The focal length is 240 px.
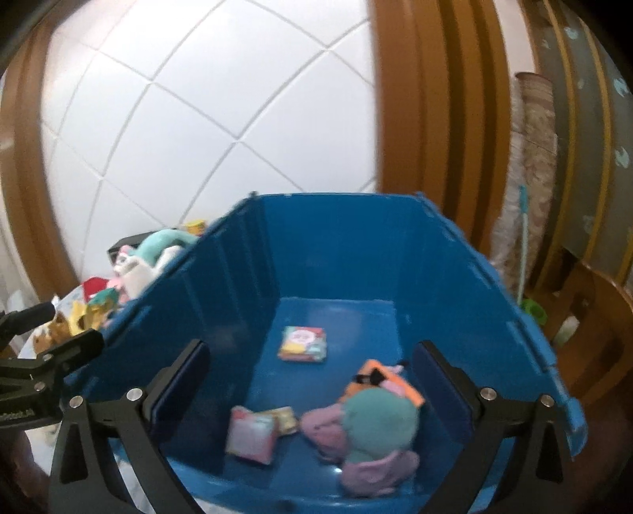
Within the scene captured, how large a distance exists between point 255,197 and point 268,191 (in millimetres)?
244

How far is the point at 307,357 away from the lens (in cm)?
47.2

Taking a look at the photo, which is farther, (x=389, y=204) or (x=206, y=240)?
(x=389, y=204)

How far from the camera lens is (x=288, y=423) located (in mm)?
354

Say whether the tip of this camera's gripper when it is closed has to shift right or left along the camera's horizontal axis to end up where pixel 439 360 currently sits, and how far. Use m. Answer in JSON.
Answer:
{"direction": "right", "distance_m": 0.051}

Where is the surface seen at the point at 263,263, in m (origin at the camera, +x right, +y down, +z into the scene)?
(-0.113, -0.017, 0.569)

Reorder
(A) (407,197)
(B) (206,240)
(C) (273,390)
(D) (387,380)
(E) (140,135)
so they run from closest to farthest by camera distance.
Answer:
(D) (387,380), (B) (206,240), (C) (273,390), (A) (407,197), (E) (140,135)

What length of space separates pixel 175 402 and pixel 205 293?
11.00 inches

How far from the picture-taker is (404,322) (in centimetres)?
50.5

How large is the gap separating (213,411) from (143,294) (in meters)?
0.211

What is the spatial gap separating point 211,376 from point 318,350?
22.2 cm

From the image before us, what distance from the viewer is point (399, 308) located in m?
0.567

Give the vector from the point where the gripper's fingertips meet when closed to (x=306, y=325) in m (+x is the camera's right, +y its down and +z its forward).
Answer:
(-0.012, 0.099, 0.459)

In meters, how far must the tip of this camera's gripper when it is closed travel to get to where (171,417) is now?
0.084

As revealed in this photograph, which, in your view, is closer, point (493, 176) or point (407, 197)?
point (407, 197)

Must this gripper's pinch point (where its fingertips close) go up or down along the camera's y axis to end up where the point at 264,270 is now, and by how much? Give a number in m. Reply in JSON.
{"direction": "up", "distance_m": 0.037}

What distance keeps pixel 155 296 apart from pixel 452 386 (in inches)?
10.80

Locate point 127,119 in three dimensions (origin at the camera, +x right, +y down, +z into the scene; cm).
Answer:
(-65.2, -53.6, 55.2)

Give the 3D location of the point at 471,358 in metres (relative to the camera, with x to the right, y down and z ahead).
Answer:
(0.183, 0.100, 0.222)

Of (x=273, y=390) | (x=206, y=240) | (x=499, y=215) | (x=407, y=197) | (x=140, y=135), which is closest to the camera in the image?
(x=206, y=240)

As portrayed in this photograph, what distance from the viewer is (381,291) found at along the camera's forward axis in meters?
0.634

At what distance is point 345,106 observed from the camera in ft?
2.048

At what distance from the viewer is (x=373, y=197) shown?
0.523 m

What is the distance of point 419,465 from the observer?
257 mm

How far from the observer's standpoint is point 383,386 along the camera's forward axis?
28.2 centimetres

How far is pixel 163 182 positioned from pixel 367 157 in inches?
27.52

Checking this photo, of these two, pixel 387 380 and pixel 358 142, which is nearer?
pixel 387 380
